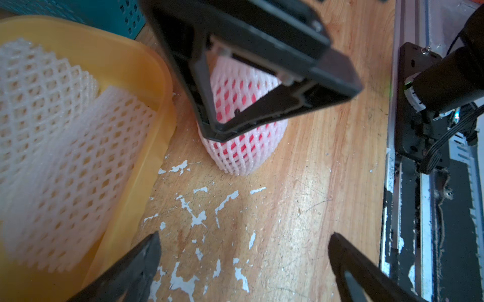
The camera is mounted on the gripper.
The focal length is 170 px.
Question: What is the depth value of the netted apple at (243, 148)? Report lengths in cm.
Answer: about 13.7 centimetres

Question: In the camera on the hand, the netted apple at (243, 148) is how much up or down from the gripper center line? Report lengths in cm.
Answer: up by 2.4 centimetres

